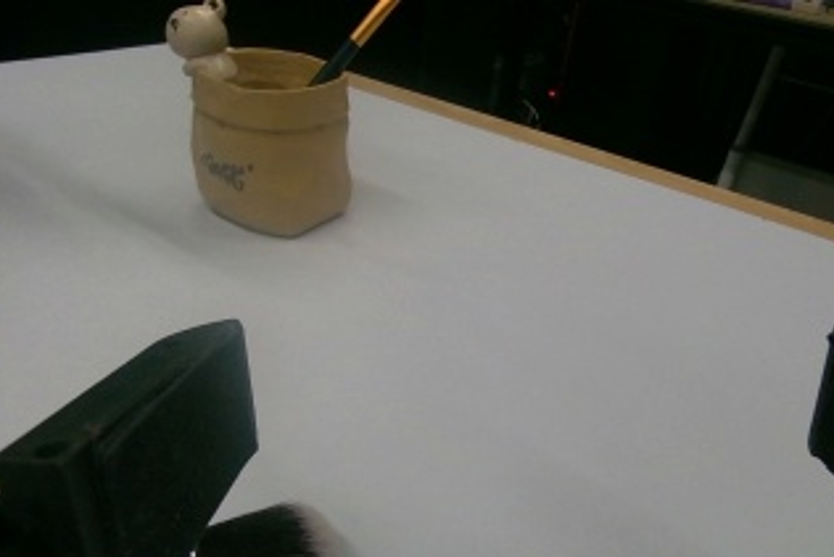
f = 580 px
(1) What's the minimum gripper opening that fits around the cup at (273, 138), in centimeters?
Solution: 7.8 centimeters.
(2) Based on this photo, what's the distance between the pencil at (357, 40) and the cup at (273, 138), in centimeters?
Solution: 6.8 centimeters.
